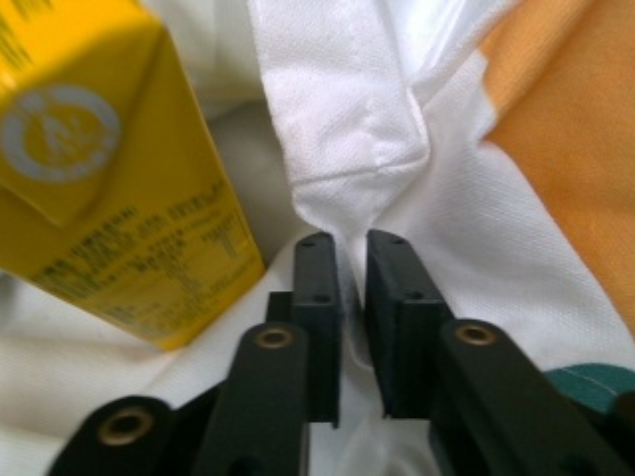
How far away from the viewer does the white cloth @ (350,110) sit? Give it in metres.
0.091 metres
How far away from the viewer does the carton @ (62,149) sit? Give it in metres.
0.058 metres
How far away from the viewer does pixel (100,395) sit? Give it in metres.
0.103 metres
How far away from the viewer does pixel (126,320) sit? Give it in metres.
0.099 metres
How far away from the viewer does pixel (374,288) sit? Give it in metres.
0.090 metres
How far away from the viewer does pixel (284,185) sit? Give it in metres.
0.164 metres
